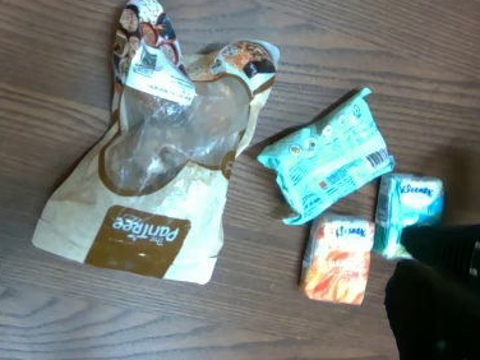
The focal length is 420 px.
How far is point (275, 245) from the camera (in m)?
0.38
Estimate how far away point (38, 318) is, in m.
0.35
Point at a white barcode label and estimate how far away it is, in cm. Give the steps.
Location: (153, 77)
Opposite edges: (130, 64), (192, 84)
Size in pixels = sqrt((192 - 130)^2 + (84 - 64)^2) = 65 px
Real size ≈ 4.6 cm
Distance from the camera = focal length * real size / size in pixels = 420 * 4.6 / 65 = 29.7 cm
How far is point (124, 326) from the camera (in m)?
0.36
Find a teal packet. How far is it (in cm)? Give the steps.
Location: (330, 157)
Opposite edges: (308, 125), (349, 193)
Size in pixels = sqrt((349 - 308)^2 + (193 - 125)^2) = 79 px
Real size ≈ 7.0 cm
Distance from the camera = focal length * real size / size in pixels = 420 * 7.0 / 79 = 37.2 cm
